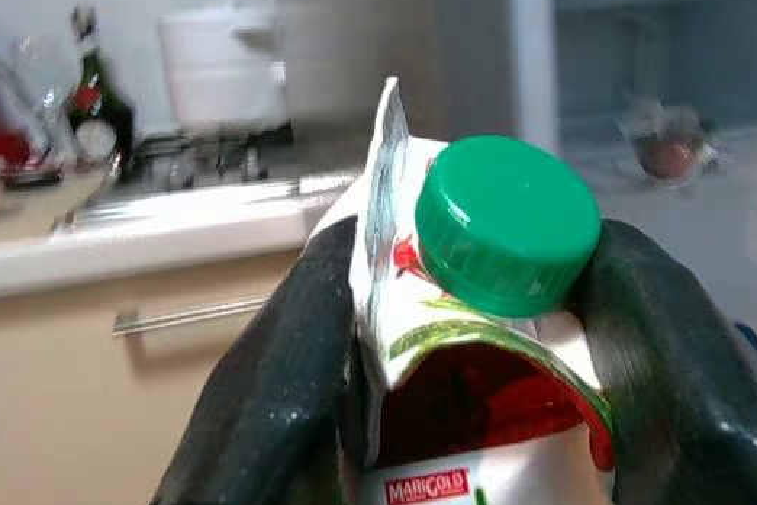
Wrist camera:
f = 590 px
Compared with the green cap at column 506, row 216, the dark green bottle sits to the left in the photo.
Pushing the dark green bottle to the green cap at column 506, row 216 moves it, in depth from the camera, closer
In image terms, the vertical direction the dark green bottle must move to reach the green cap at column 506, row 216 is down.
